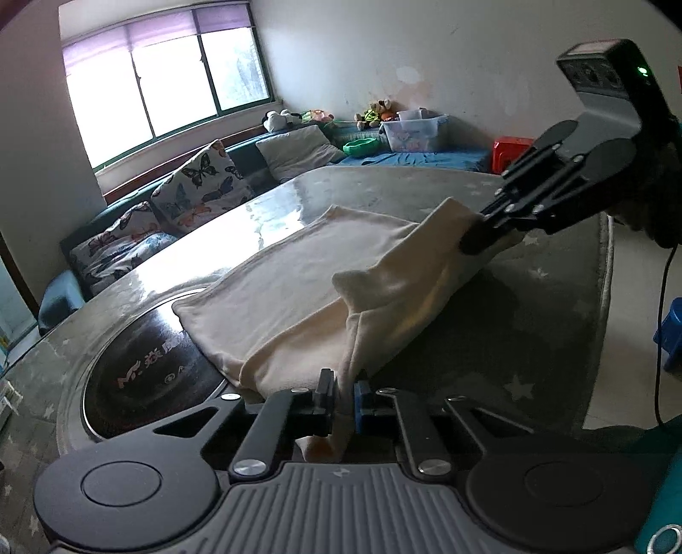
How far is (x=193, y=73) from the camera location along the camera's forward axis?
6.688ft

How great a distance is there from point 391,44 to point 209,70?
1.654m

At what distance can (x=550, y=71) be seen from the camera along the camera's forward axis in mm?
1135

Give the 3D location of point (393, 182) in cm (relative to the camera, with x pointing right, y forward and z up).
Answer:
(9.0, 52.0, 20.7)

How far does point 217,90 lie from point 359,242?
9.625ft

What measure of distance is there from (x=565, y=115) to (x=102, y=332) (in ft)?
7.154

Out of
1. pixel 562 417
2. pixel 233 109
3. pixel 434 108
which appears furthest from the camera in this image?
pixel 233 109

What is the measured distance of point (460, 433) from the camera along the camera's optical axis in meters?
0.078

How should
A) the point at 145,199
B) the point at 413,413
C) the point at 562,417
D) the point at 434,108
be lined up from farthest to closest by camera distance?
the point at 434,108 → the point at 145,199 → the point at 562,417 → the point at 413,413

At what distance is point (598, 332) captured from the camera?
0.559 feet

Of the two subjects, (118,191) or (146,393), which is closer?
(146,393)

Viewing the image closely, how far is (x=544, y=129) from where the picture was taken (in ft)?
4.599

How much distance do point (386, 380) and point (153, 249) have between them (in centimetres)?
159.3

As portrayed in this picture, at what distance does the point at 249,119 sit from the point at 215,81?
1.769ft

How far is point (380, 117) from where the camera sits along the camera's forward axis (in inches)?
80.04

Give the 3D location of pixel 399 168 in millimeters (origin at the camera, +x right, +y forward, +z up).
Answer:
(116, 595, 269)

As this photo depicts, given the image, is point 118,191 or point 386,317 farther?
point 118,191

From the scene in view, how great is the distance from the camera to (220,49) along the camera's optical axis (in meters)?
2.082

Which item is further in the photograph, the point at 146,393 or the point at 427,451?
the point at 146,393

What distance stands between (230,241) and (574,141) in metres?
0.446

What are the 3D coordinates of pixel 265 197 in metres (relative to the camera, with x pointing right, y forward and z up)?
(-0.158, 0.616, 0.213)

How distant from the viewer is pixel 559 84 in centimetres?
115.2

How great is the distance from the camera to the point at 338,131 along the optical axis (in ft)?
7.530
